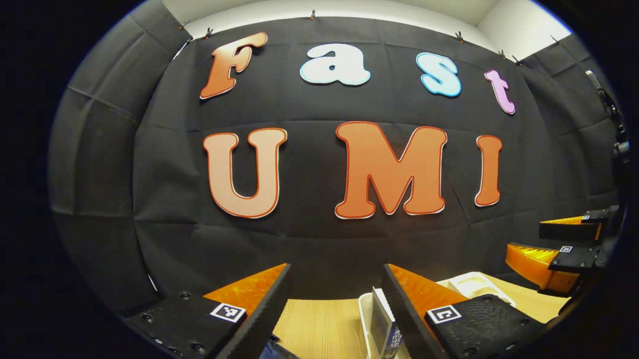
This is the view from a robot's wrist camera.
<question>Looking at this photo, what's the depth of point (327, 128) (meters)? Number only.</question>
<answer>0.567</answer>
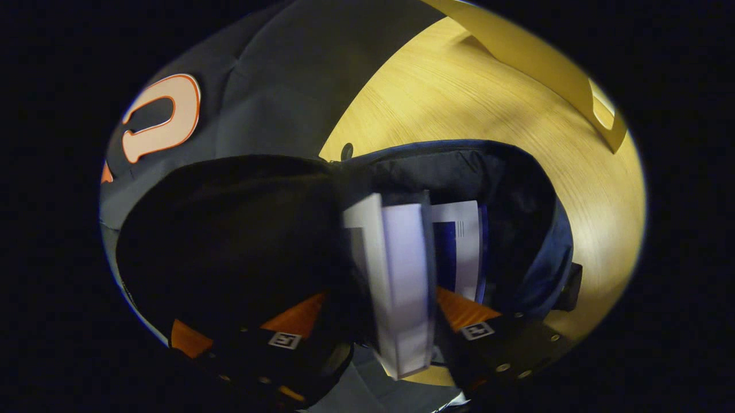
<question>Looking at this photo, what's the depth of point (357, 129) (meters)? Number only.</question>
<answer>0.379</answer>
